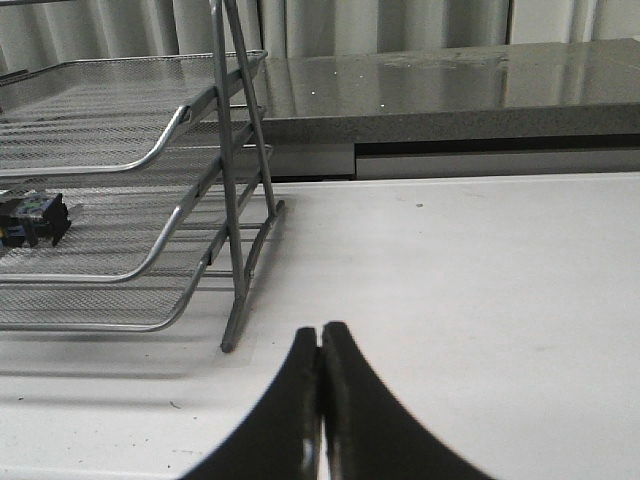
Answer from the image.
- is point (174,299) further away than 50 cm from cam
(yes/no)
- no
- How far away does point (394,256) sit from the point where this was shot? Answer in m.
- 0.514 m
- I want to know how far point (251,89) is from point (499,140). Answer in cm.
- 36.1 cm
